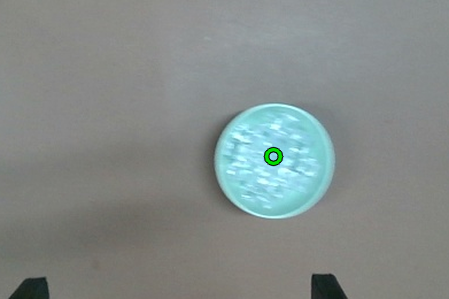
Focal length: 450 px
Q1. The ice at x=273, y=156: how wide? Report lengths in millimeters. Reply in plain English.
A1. Maybe 103 millimeters.

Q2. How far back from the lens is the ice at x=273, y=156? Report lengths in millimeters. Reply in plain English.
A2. 542 millimeters or so.

